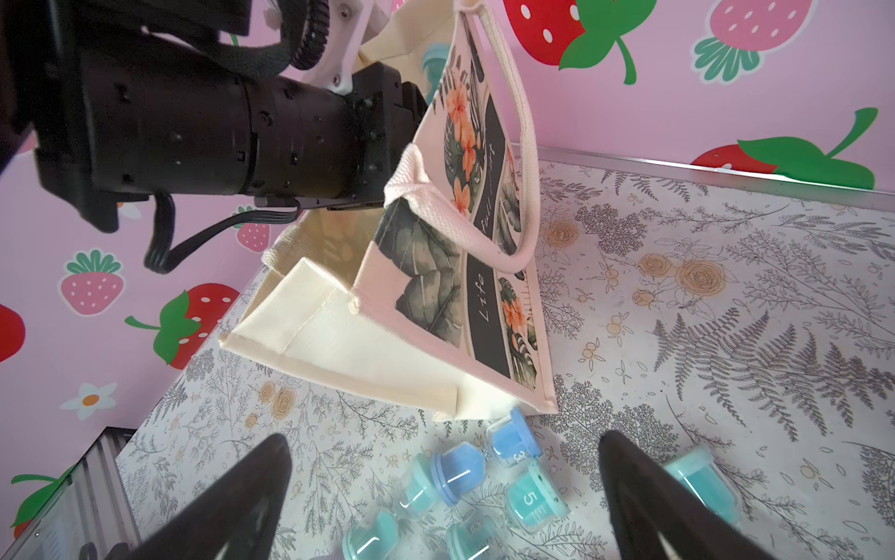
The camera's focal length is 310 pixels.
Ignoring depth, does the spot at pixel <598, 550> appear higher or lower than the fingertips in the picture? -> lower
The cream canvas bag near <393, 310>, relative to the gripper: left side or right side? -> left
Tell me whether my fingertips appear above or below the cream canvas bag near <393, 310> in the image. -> below
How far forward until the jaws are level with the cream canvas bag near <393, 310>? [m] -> 0.044 m
